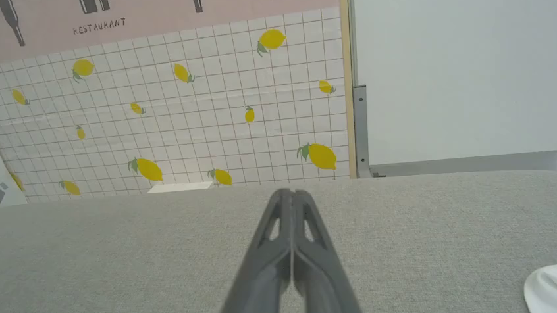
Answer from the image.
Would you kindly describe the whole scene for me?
A dark gripper with its fingers close together reaches over a mostly bare, speckled grey surface. Behind it is a white tiled-look backdrop decorated with yellow lemons, with a pink section above it that reads "RESTAURANT". A plain pale panel stands at the right, and part of a white object shows at the lower right edge.
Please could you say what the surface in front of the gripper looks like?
It is a wide, flat, grey surface with a speckled, fabric-like texture.
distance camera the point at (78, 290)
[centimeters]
33.1 cm
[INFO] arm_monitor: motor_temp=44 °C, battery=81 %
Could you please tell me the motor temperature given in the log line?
44 °C
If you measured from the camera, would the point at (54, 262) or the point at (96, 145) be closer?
the point at (54, 262)
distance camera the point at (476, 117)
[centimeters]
105.7 cm
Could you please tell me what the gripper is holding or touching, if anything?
Nothing; it looks empty.
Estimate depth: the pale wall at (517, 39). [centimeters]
95.4 cm
